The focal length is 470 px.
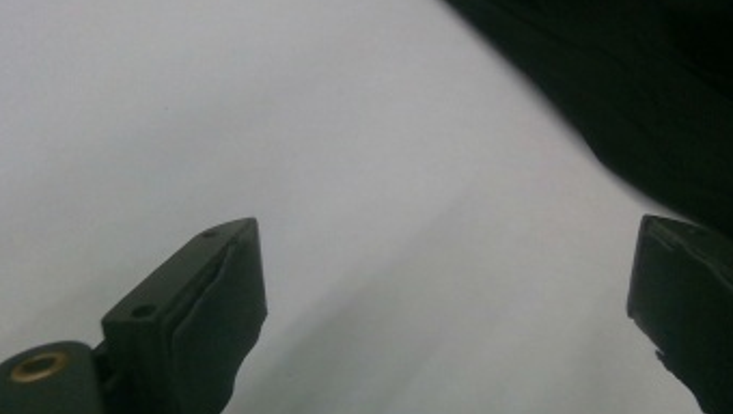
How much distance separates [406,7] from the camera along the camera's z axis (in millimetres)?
221

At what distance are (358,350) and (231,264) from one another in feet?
0.21

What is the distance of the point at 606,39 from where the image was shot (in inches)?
8.72

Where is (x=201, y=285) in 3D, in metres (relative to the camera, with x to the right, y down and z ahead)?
(-0.025, 0.012, 0.073)

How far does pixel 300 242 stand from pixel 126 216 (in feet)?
0.17

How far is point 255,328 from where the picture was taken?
92 millimetres

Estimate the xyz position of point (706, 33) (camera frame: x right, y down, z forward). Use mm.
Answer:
(180, -92, 234)

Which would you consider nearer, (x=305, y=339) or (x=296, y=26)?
(x=305, y=339)

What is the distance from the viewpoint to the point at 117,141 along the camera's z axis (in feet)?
0.53

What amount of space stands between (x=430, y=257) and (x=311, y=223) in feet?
0.13

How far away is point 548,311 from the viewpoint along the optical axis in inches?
5.81

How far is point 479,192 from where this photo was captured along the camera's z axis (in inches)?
6.65

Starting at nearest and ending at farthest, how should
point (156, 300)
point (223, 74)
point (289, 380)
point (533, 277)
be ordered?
point (156, 300)
point (289, 380)
point (533, 277)
point (223, 74)

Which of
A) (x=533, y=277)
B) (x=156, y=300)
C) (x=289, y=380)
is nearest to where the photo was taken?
(x=156, y=300)

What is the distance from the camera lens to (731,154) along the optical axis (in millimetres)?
194

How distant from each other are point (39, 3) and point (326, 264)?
0.15m

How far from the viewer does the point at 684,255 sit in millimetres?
75

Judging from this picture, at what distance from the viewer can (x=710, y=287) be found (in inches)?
2.76

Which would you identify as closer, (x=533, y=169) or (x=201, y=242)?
(x=201, y=242)

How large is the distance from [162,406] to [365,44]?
17.1 centimetres

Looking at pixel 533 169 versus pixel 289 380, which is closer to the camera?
pixel 289 380

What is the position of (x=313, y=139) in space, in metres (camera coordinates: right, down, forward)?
(-0.019, -0.025, 0.173)
